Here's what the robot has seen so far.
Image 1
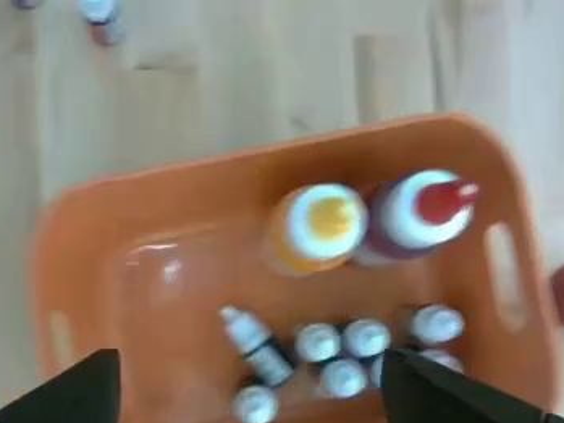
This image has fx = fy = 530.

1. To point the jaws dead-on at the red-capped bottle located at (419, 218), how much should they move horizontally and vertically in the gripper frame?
6.4 cm to the right, 1.3 cm up.
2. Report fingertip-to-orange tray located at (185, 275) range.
Approx. 18.1 cm.
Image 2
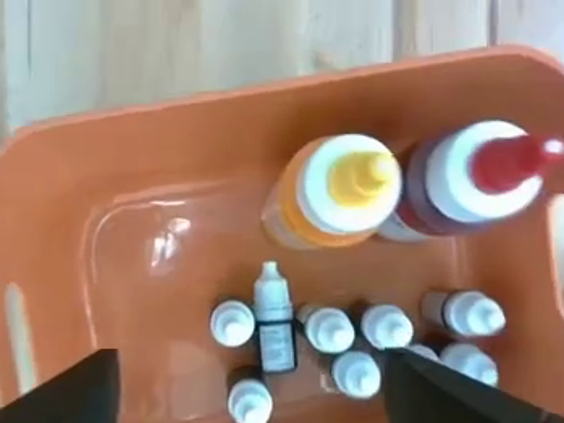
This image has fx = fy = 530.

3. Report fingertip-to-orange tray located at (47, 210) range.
Approx. 13.2 cm.
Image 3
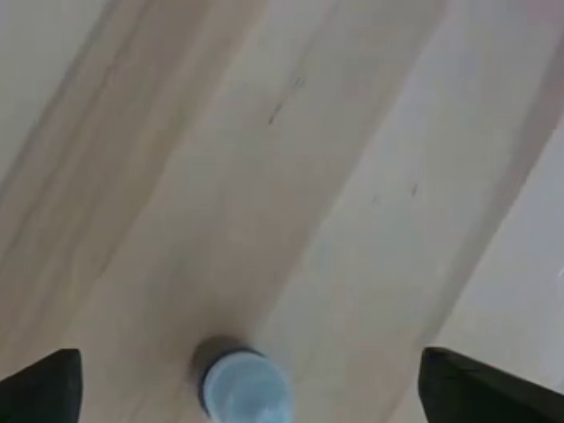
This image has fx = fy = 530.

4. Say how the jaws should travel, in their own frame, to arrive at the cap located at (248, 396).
0.4 cm to the left, 0.1 cm down, 0.6 cm back.
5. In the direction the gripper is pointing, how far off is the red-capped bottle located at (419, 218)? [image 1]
Approx. 9.2 cm.
